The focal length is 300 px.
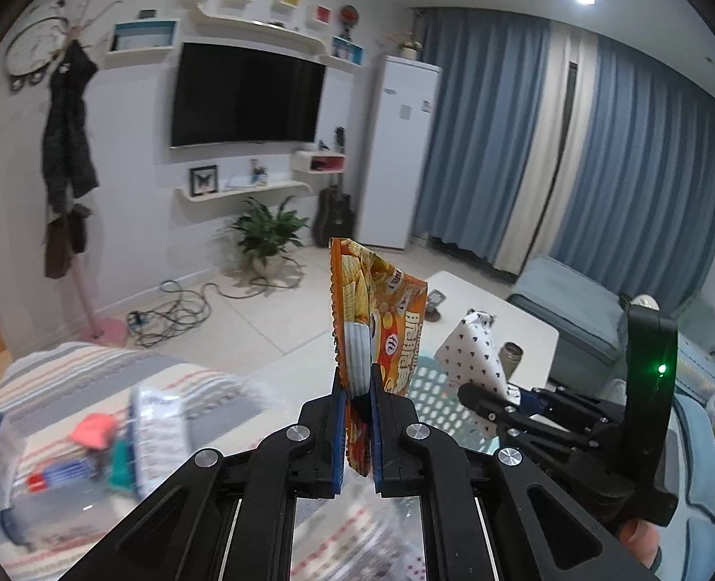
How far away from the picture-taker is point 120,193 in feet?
3.87

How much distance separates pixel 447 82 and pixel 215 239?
7.844 feet

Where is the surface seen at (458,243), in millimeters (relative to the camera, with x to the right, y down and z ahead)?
(956, -447, 2670)

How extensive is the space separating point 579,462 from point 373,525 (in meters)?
0.21

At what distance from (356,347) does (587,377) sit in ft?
5.69

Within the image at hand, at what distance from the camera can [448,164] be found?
7.976ft

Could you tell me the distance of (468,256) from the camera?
278.7 centimetres

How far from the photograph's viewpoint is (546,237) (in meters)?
2.07

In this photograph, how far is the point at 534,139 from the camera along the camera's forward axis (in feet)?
6.10

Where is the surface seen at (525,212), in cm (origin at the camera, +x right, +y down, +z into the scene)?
(139.8, -66.3, 212.8)

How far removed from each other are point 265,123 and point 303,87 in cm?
40.2

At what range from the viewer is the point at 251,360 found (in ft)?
4.35

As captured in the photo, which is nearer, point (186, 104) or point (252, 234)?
point (186, 104)

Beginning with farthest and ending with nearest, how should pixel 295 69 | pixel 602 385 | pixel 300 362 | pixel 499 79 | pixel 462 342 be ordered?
pixel 499 79 > pixel 295 69 > pixel 602 385 > pixel 300 362 > pixel 462 342

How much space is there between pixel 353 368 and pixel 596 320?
5.724 feet

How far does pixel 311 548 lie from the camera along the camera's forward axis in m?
0.18

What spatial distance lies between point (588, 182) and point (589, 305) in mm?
1080

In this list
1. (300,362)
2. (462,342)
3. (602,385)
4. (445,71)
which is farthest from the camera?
(445,71)

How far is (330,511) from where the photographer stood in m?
0.22

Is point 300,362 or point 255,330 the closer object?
point 300,362

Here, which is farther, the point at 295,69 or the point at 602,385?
the point at 295,69

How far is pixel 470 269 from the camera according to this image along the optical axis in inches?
102.84

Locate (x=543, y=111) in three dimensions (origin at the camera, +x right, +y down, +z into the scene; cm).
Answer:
(149.1, -146.8, 171.5)
